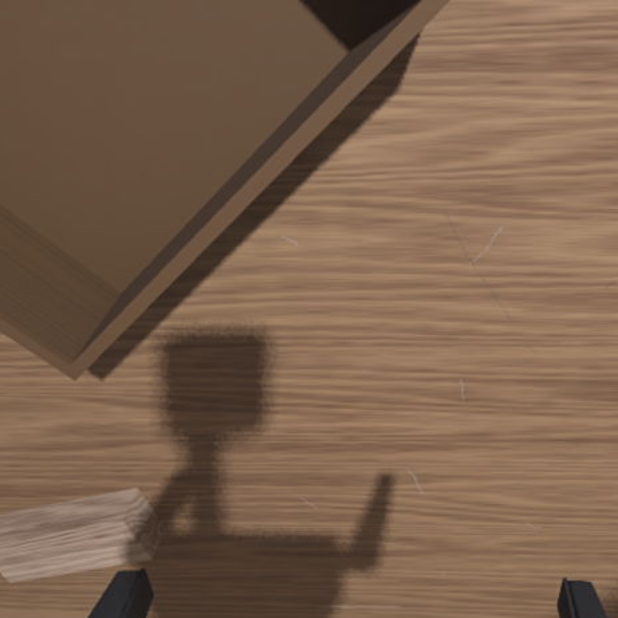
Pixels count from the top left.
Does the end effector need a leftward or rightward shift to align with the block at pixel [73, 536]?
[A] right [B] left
[B]
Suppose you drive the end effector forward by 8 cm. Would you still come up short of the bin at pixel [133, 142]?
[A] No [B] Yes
[B]
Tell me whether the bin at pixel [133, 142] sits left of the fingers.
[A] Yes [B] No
[A]
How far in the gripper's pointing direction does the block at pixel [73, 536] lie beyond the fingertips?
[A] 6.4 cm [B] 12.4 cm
[B]
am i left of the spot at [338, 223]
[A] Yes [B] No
[B]
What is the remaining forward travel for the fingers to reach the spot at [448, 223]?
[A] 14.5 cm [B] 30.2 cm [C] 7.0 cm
[A]
